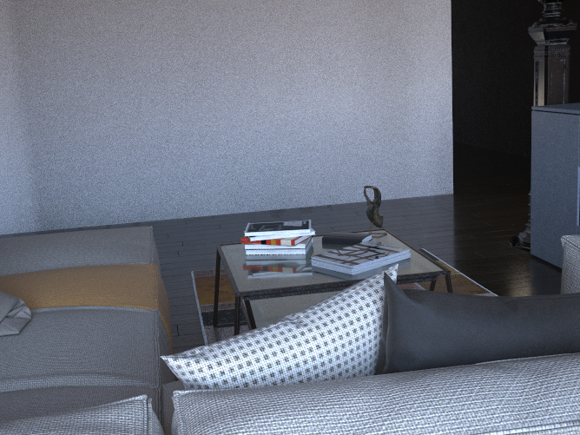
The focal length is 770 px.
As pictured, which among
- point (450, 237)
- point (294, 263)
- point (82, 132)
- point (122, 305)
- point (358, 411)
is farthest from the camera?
point (82, 132)

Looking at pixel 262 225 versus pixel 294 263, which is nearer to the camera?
pixel 294 263

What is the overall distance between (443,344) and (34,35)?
16.8 feet

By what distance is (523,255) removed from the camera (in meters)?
4.42

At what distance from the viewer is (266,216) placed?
6009 mm

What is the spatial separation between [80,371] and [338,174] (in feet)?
14.7

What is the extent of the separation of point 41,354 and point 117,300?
0.59 m

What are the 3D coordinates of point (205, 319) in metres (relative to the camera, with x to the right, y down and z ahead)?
(-0.40, 0.48, 3.58)

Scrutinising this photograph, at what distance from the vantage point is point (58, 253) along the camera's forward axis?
11.2 ft

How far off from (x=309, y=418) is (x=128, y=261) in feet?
7.76

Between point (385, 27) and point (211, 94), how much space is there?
1484mm

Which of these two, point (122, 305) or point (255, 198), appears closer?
point (122, 305)

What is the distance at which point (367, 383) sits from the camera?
1.20 m

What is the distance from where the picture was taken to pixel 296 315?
1.39 metres

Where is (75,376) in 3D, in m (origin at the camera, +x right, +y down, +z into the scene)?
(-0.55, 0.41, 1.96)

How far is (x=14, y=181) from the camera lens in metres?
5.87

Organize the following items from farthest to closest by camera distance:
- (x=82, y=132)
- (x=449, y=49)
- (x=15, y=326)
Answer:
(x=449, y=49) > (x=82, y=132) > (x=15, y=326)

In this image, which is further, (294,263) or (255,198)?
(255,198)

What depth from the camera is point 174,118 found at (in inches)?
236

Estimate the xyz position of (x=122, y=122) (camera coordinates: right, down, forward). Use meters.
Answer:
(-1.29, -0.73, 5.94)

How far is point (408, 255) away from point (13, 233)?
3.98m

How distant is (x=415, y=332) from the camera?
1.33 meters

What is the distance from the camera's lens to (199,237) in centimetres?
540
